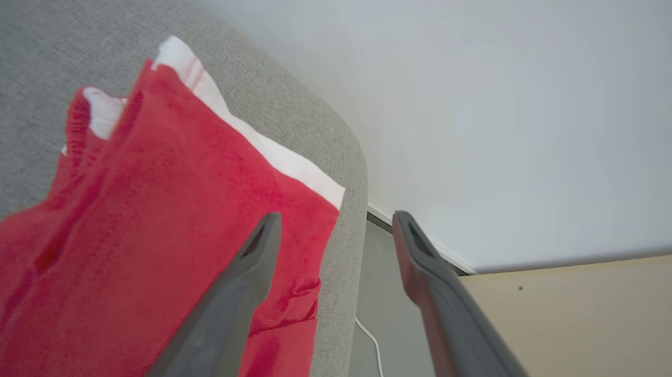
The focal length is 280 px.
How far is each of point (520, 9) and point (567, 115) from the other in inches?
6.54

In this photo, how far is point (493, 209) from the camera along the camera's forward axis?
0.54 meters

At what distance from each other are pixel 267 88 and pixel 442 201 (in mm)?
420

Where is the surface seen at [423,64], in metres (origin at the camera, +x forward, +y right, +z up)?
(0.347, 0.108, 0.153)

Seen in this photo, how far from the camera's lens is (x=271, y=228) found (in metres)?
0.10

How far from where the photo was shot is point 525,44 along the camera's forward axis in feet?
1.01

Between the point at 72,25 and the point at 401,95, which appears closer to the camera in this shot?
the point at 72,25

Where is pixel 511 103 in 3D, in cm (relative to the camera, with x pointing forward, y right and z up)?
(36.3, 23.2, 11.3)

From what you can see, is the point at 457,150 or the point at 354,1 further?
the point at 457,150

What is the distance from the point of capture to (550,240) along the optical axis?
1.910ft

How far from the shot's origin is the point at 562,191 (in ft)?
1.53

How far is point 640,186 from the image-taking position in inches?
16.57

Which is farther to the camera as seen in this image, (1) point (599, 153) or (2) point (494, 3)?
(1) point (599, 153)

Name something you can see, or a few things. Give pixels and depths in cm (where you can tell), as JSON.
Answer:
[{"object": "garment", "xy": [168, 213]}, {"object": "beige floor", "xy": [608, 328]}, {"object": "thin white cable", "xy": [379, 361]}, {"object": "pale wall", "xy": [522, 99], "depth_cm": 35.6}]

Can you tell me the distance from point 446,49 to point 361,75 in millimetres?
107

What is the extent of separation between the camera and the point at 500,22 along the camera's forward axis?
11.70 inches

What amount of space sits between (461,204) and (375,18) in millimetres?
377

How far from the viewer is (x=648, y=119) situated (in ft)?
1.11
